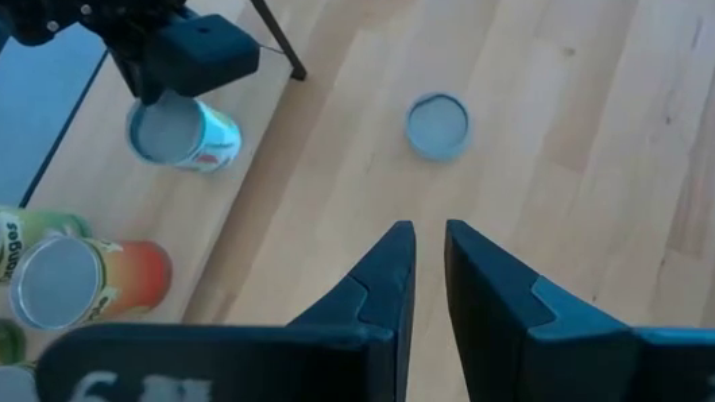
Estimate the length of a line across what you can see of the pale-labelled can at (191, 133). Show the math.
True size ≈ 9.8 cm
Endpoints: (127, 120), (241, 143)
Size in pixels = sqrt((241 - 127)^2 + (143 - 120)^2) = 116 px
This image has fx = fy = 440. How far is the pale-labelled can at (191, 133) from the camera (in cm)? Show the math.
Depth = focal length * true size / size in pixels = 440 * 9.8 / 116 = 37.2 cm
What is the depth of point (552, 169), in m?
0.45
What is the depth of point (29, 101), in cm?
148.3
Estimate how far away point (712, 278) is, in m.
0.42
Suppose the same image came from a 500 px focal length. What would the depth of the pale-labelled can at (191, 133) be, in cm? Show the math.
Depth = focal length * true size / size in pixels = 500 * 9.8 / 116 = 42.2 cm
